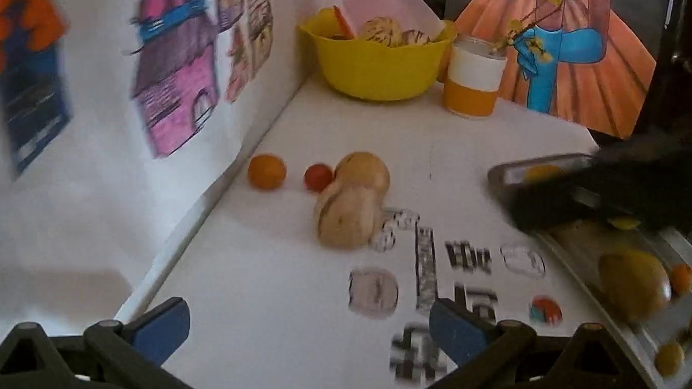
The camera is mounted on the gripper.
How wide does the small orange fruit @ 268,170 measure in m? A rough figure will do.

0.03 m.

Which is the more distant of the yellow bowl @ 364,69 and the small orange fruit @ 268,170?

The yellow bowl.

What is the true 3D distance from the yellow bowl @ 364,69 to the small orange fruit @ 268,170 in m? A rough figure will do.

0.22 m.

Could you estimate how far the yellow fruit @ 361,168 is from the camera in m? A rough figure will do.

0.30 m.

